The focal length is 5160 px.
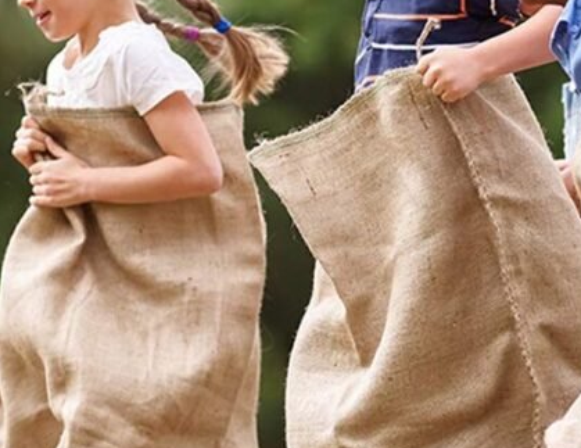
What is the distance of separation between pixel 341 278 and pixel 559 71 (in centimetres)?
2522

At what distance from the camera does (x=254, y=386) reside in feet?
36.7

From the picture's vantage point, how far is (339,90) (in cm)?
4026

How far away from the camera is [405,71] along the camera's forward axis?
1021 centimetres

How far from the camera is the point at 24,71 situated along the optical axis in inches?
1349

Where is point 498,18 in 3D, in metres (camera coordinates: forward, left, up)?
(10.42, -0.42, 0.41)

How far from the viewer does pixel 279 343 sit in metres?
38.7

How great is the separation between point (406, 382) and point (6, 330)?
4.04ft

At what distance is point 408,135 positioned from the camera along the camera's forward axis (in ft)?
33.6

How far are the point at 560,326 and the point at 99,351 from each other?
1074mm

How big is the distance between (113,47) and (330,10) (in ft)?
91.7

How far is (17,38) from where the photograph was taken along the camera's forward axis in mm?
33956

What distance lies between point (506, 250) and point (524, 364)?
0.77 ft

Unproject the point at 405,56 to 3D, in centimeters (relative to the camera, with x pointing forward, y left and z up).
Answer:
(1056, -24, 34)

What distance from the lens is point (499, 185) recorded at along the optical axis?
33.6ft

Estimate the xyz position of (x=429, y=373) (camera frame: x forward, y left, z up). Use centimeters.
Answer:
(1026, -28, -30)

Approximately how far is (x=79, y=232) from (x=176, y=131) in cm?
34

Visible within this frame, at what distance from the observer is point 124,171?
1088 centimetres
